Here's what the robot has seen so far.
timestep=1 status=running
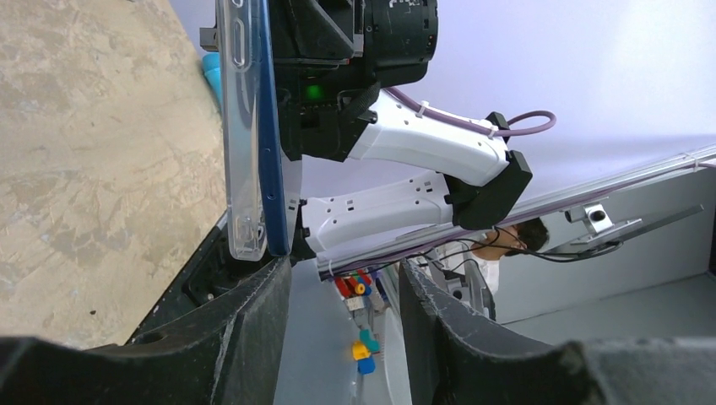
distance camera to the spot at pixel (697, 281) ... 294 centimetres.
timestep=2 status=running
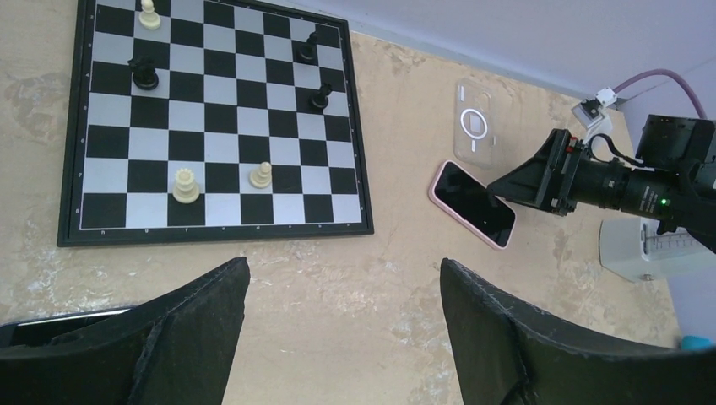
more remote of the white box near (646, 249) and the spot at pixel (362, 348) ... The white box near (646, 249).
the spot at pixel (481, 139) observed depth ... 60 centimetres.
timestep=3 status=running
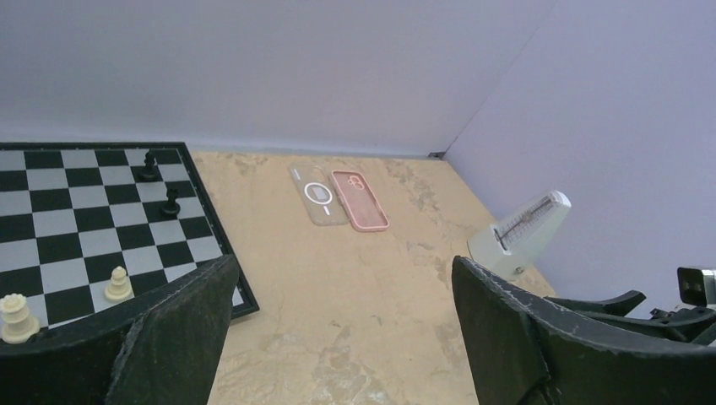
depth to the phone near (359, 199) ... 71 centimetres.
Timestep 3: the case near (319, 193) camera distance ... 67 centimetres.
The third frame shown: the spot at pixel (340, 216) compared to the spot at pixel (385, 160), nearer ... The spot at pixel (340, 216).
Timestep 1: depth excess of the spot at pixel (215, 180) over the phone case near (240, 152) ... 47 centimetres.
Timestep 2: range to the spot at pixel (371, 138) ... 51 centimetres.
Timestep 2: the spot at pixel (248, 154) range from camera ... 41 centimetres.
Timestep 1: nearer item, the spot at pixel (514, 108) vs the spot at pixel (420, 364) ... The spot at pixel (420, 364).
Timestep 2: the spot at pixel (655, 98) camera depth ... 78 centimetres.
